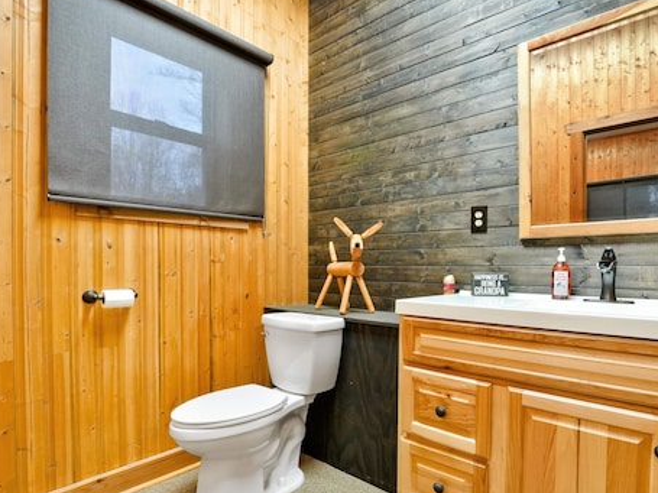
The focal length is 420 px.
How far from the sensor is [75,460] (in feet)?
5.67

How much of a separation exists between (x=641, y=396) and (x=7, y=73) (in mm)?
2301

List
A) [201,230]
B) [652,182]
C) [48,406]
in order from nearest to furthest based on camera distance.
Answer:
[652,182]
[48,406]
[201,230]

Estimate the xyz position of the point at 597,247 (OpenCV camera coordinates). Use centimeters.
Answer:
(104, 1, 153)

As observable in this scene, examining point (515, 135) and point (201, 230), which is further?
point (201, 230)

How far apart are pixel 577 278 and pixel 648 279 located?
0.75ft

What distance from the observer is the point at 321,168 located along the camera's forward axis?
102 inches

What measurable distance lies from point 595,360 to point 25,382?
1951 millimetres

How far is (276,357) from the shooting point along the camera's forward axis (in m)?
1.98

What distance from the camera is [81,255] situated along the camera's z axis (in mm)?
1786

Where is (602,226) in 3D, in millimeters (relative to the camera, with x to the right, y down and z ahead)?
(1033, -75, 1499)

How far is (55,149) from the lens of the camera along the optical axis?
1.70 meters

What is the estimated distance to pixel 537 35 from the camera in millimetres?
1717

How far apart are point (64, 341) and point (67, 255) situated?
1.14 feet

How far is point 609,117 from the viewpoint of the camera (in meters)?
1.53

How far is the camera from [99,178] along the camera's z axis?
70.5 inches

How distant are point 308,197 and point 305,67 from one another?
819mm

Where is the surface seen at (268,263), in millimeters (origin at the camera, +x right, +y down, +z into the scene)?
(-341, 105, 2422)

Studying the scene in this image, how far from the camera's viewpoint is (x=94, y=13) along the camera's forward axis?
181 centimetres

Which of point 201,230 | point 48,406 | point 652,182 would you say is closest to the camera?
point 652,182

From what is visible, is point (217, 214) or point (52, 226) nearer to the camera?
point (52, 226)

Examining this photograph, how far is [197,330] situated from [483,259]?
1429 mm

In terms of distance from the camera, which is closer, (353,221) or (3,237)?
(3,237)
